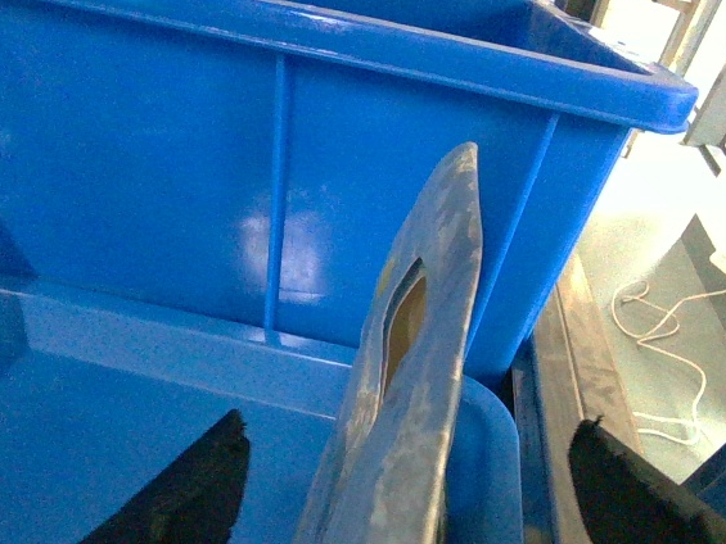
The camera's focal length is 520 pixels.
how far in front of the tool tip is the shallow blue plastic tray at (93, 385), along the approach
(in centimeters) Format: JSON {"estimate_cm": 12.1}
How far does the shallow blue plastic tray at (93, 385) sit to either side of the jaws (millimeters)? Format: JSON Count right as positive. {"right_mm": -144}
